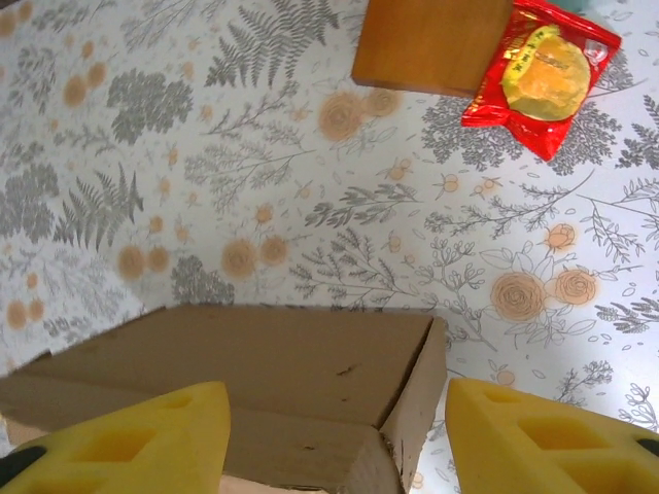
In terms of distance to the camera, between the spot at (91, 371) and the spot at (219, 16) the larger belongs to the spot at (219, 16).
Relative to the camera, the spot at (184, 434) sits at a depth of 68mm.
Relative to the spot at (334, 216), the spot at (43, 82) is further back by 153mm.
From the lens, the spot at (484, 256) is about 326mm away.
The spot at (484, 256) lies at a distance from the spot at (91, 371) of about 314mm.
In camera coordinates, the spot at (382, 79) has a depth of 344mm.
